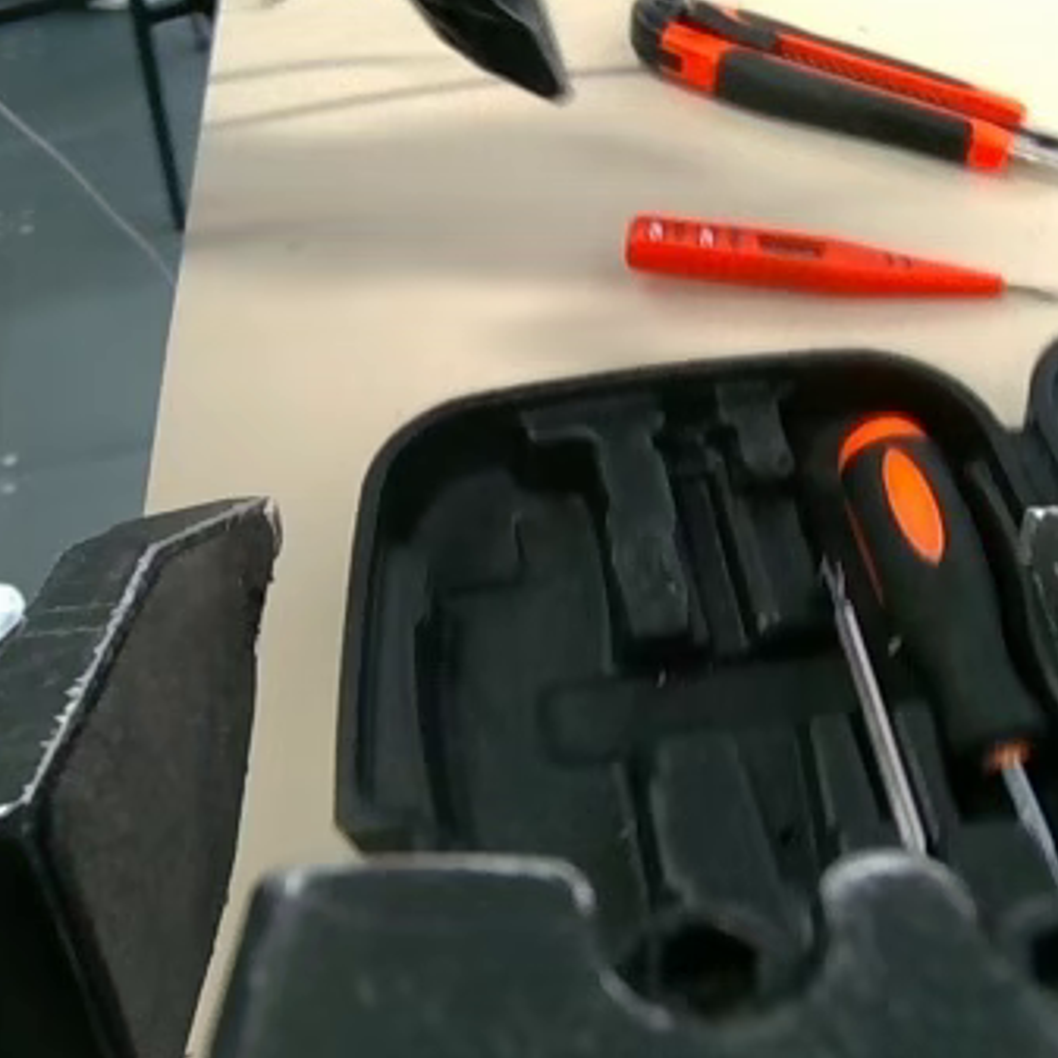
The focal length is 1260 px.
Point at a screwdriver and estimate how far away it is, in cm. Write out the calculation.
Location: (912, 519)
Opposite edges: (917, 678), (1005, 643)
Span in the image = sqrt((1005 - 917)^2 + (678 - 643)^2) = 95 px
Real span: about 1.8 cm
Depth = focal length * real span / span in the image = 1260 * 1.8 / 95 = 23.9 cm
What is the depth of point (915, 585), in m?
0.25
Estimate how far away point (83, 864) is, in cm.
6.2
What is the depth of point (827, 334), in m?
0.34
